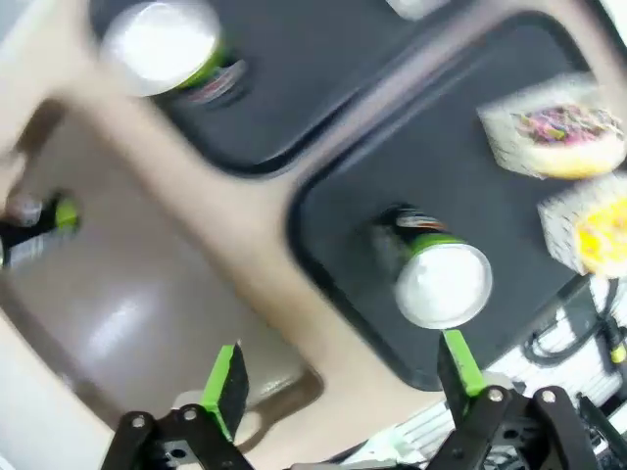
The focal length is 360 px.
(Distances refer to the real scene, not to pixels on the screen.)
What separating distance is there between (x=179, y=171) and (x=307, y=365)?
0.22m

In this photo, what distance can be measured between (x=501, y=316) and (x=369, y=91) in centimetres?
25.3

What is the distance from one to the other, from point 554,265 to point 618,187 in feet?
0.35

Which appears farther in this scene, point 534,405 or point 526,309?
point 526,309

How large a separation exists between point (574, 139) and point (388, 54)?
0.16 m

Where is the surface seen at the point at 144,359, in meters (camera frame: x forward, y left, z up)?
(0.344, 0.185, -0.131)

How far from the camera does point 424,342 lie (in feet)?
1.09

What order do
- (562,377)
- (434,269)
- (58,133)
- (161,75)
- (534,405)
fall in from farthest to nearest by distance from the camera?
1. (562,377)
2. (58,133)
3. (434,269)
4. (161,75)
5. (534,405)

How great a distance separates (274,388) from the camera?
0.35 meters

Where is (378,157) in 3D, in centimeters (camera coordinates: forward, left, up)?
(28.1, -5.3, 6.8)

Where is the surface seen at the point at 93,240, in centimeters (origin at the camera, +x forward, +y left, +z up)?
(30.4, 21.6, 0.0)

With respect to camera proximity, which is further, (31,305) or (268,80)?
(31,305)

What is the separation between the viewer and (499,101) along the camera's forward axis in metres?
0.26

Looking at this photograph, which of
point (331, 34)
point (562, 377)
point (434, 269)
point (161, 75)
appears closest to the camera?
point (161, 75)

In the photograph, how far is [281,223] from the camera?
0.30 meters

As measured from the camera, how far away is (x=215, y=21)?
246 mm

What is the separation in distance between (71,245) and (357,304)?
29.4cm

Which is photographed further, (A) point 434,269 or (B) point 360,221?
(B) point 360,221

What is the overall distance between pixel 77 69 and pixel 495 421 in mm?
386

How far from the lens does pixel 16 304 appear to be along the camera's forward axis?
0.33 m

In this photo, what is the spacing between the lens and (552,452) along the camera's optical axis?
66mm

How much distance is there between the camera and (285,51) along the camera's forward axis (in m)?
0.26

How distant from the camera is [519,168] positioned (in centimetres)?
24.8
